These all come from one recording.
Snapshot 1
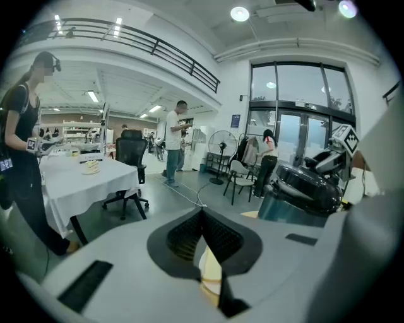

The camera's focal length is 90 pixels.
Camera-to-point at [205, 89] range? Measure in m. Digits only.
2.51

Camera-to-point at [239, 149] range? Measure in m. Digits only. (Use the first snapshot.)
2.57

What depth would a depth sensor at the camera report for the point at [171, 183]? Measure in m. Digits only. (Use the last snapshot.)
2.02

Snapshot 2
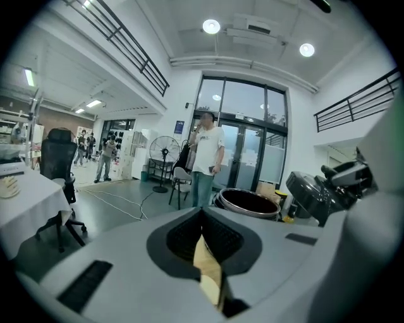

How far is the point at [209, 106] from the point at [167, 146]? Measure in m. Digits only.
2.13

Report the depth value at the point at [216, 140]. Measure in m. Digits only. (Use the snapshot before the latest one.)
2.74

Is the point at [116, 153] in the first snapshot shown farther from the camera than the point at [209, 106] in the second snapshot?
No.

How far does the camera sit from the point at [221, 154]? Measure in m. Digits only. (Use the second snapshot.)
1.33

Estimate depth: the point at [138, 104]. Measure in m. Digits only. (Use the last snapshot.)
2.87

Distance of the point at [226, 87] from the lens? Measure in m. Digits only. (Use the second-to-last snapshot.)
2.99

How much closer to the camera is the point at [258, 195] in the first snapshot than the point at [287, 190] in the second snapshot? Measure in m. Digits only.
0.50

